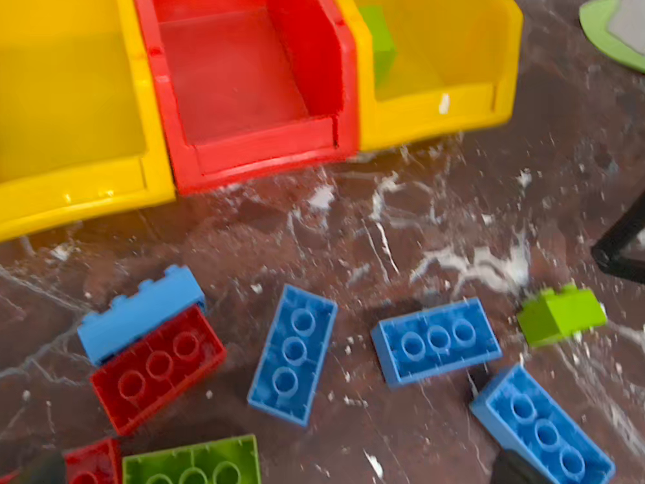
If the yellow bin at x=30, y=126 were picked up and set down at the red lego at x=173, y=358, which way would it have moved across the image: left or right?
right
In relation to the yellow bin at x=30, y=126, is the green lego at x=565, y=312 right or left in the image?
right
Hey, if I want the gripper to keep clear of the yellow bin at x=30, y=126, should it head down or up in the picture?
down
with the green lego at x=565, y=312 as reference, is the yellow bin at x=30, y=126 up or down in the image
up
